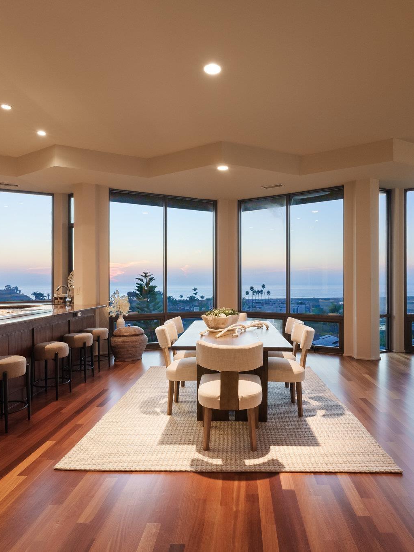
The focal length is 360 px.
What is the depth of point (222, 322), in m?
3.895
